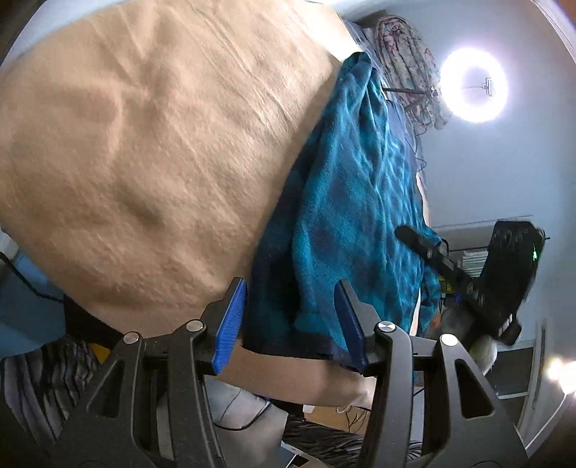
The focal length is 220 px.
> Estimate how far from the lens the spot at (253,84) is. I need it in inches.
6.0 in or so.
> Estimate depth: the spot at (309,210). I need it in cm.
The spot at (309,210) sits about 16.0 cm away.
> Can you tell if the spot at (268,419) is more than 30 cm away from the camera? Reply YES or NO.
YES.
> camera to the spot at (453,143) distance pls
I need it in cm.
Roughly 147.3 cm.
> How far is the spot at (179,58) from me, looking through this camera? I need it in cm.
The depth is 10.2 cm.
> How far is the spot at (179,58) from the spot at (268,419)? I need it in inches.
Around 23.9 in, point to point.
